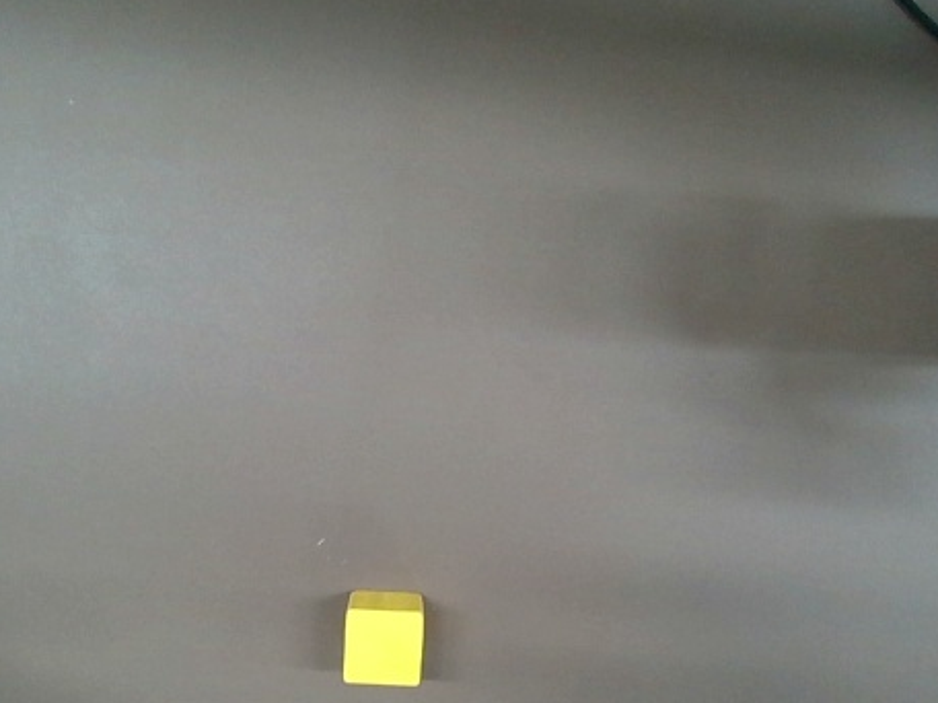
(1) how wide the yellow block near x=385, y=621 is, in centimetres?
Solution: 5 centimetres
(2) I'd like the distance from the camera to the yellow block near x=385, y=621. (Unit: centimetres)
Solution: 50 centimetres
